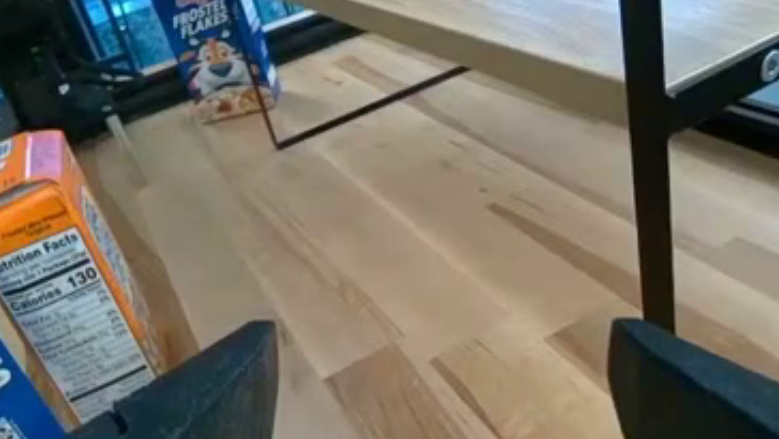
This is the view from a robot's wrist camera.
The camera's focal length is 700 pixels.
Operator: what's the forward distance to the orange box at (33,228) from the fingertips along the approach axis
Don't use digits.
Robot: fourteen centimetres
Operator: Say whether the arm needs to shift left or right to align with the orange box at (33,228).
Robot: left
